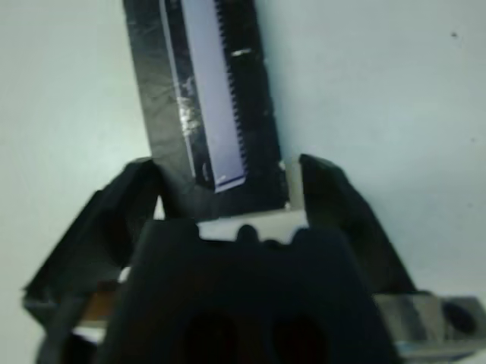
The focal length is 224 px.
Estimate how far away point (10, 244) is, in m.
0.121
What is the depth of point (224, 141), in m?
0.092
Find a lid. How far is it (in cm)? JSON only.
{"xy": [214, 99], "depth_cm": 9.1}
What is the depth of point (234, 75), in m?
0.091
